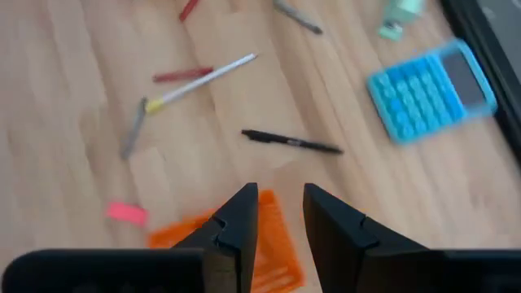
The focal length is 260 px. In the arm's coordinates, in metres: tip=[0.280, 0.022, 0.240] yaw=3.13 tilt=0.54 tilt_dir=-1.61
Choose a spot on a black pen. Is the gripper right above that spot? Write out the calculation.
Black pen: at (261, 137)
Spot straight below the gripper: (262, 195)
Error right in the picture ≈ -0.002 m
Error up in the picture ≈ 0.079 m
Picture right, in the arm's axes = (cos(yaw), sin(yaw)) = (cos(3.13), sin(3.13)) = (-1.000, 0.012)
Picture up, in the arm's axes = (-sin(yaw), cos(yaw)) = (-0.012, -1.000)
Move = error right * picture right + error up * picture up = -0.002 * (-1.000, 0.012) + 0.079 * (-0.012, -1.000) = (0.001, -0.079) m
Goal = tip + move = (0.280, 0.022) + (0.001, -0.079) = (0.281, -0.057) m
Length of the move = sqrt(0.001^2 + (-0.079)^2) = 0.079 m
Lined up (within 0.02 m)? 0.079 >= 0.02, so no
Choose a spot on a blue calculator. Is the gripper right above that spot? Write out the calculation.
Blue calculator: at (431, 92)
Spot straight below the gripper: (262, 195)
Error right in the picture ≈ 0.236 m
Error up in the picture ≈ 0.142 m
Picture right, in the arm's axes = (cos(yaw), sin(yaw)) = (cos(3.13), sin(3.13)) = (-1.000, 0.012)
Picture up, in the arm's axes = (-sin(yaw), cos(yaw)) = (-0.012, -1.000)
Move = error right * picture right + error up * picture up = 0.236 * (-1.000, 0.012) + 0.142 * (-0.012, -1.000) = (-0.238, -0.139) m
Goal = tip + move = (0.280, 0.022) + (-0.238, -0.139) = (0.042, -0.117) m
Length of the move = sqrt((-0.238)^2 + (-0.139)^2) = 0.276 m
Lined up (within 0.02 m)? 0.276 >= 0.02, so no
